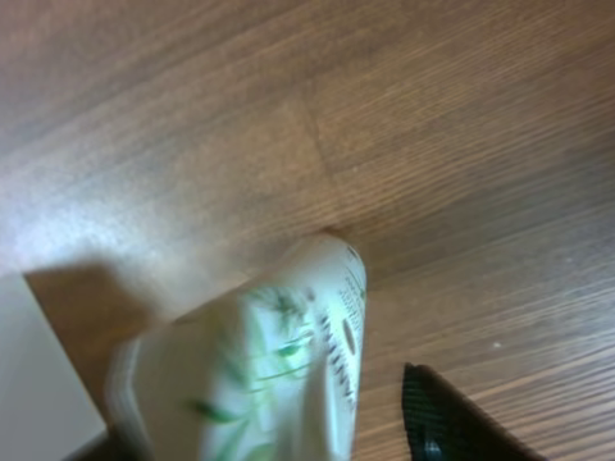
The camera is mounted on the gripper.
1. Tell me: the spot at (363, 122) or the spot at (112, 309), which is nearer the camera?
spot at (363, 122)
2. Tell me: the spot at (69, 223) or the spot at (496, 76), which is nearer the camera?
spot at (496, 76)
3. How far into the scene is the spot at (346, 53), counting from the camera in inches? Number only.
9.7
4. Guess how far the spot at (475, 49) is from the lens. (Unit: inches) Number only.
9.3
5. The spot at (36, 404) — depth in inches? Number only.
10.5
